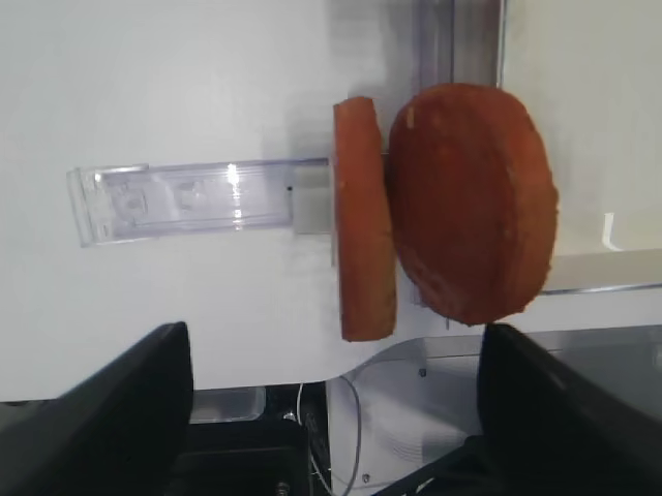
1. Which is closer to the camera if you compare point <2, 386> and point <311, 156>? Reply in plain English.
Pretty sure it's point <311, 156>.
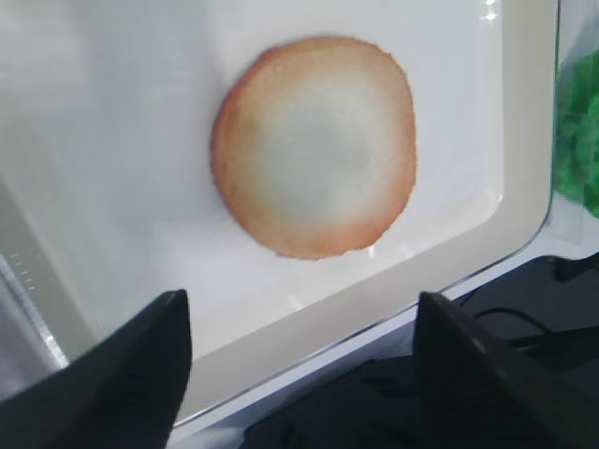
2. Which is closer to the camera if you compare point <215, 367> and point <328, 412>? Reply in plain English.
Pretty sure it's point <215, 367>.
